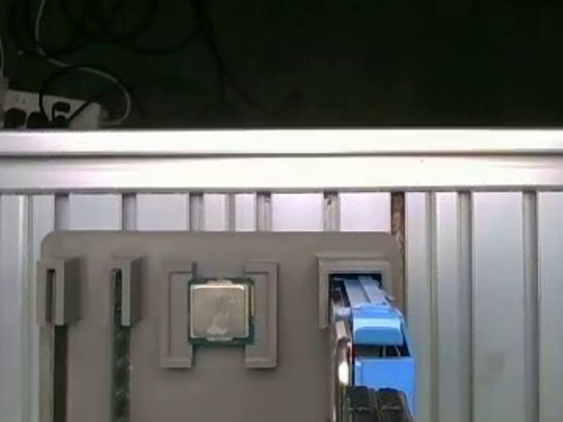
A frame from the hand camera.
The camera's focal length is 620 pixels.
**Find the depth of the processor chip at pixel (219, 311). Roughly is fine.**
Approximately 35 centimetres.

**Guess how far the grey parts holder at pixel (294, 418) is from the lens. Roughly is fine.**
Approximately 36 centimetres.

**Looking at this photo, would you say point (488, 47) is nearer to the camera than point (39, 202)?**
No.

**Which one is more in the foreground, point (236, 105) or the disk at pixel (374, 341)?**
The disk at pixel (374, 341).

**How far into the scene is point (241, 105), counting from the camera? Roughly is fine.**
Approximately 120 centimetres.

